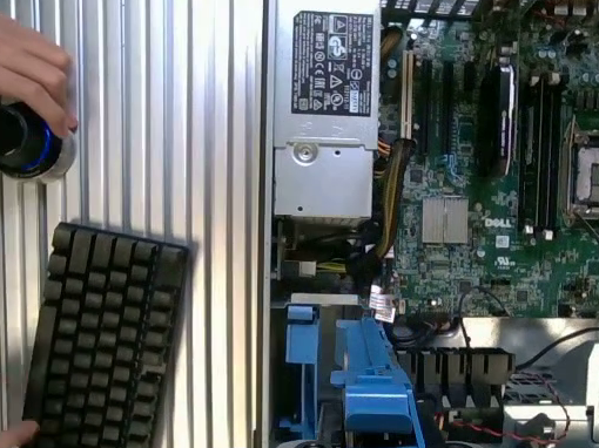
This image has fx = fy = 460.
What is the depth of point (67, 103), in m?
0.448
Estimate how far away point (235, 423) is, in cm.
47.8
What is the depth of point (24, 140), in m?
0.399
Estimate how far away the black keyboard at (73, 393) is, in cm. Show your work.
Real size ≈ 12.3 cm
Endpoints: (27, 385), (157, 409)
Size in the image = √((157 - 27)² + (409 - 385)²) = 132 px
Depth = focal length × real size / size in the image = 460 × 12.3 / 132 = 42.9 cm
